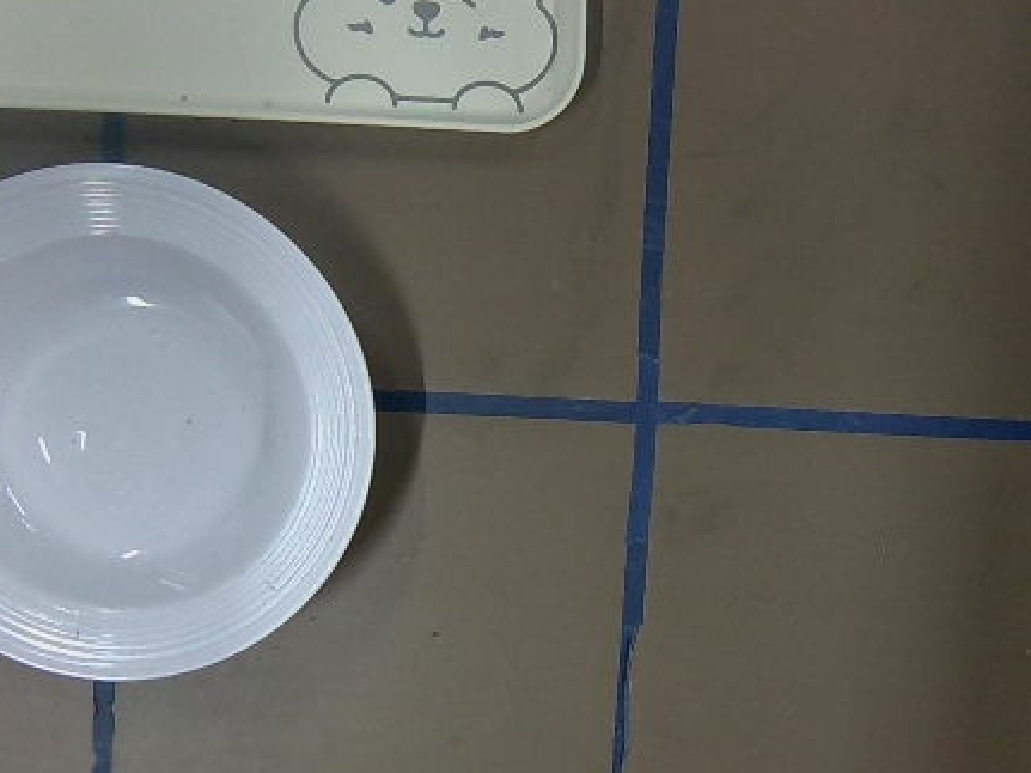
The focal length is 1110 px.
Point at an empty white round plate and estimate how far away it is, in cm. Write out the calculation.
Location: (111, 422)
Endpoints: (117, 166), (117, 680)
Span in pixels = 680 - 166 = 514 px
Actual span ≈ 22.1 cm
Depth = focal length × actual span / span in pixels = 1110 × 22.1 / 514 = 47.7 cm
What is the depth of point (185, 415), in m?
0.499
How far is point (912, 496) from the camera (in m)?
0.528
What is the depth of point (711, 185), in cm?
50.7
